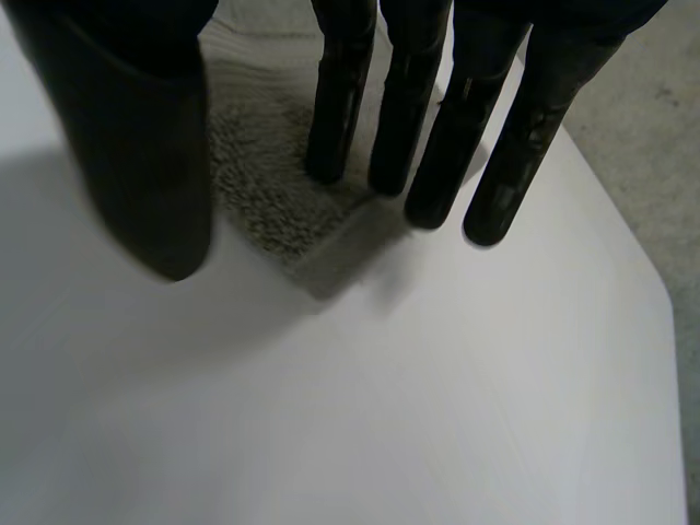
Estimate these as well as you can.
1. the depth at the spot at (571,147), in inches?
approximately 21 inches
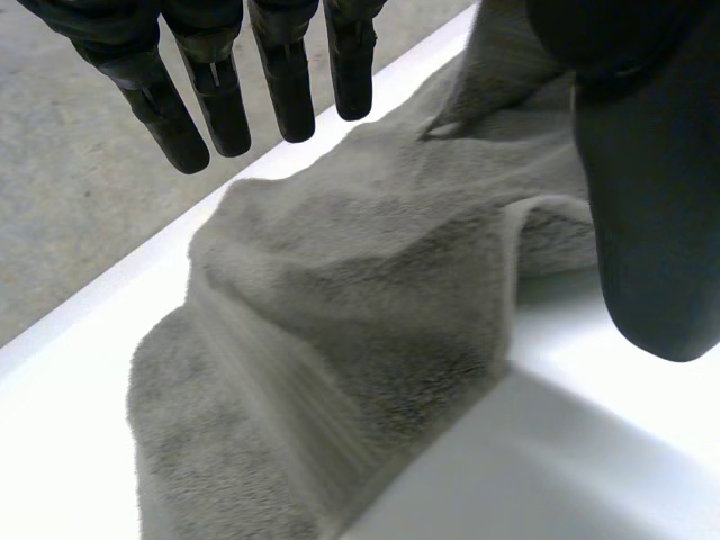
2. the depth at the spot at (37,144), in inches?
approximately 23 inches
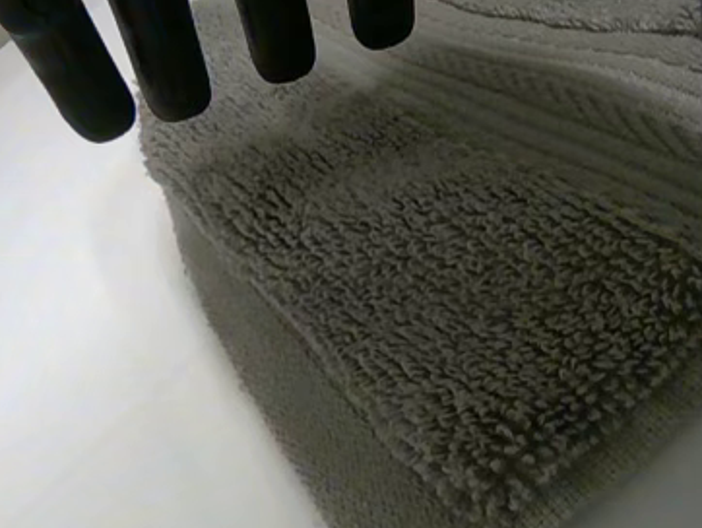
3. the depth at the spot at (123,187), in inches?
approximately 10 inches
